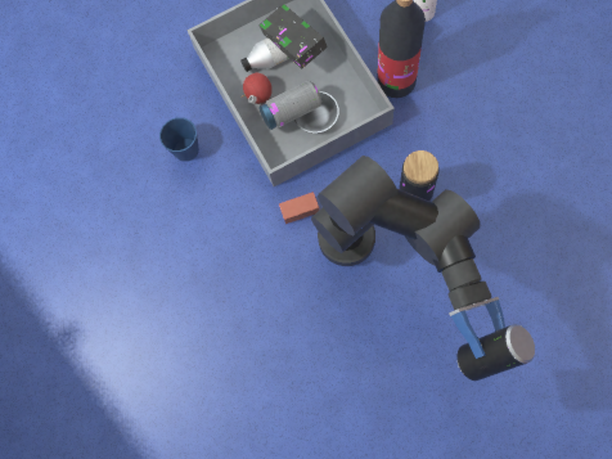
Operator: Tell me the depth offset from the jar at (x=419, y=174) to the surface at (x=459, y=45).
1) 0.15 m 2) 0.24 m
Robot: 2) 0.24 m
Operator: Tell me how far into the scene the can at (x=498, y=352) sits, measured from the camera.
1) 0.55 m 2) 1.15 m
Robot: 2) 1.15 m
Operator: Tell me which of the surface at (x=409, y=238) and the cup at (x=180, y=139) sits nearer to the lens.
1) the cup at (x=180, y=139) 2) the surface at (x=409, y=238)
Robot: 2) the surface at (x=409, y=238)
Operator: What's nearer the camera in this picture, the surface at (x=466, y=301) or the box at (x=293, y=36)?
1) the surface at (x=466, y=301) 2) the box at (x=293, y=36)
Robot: 1) the surface at (x=466, y=301)
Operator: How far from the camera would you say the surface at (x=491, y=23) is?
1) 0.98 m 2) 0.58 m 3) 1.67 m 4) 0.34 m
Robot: 3) 1.67 m
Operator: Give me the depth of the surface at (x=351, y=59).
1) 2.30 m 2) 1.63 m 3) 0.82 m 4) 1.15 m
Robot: 2) 1.63 m
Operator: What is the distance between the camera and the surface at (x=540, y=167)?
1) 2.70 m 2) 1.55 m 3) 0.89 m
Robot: 2) 1.55 m
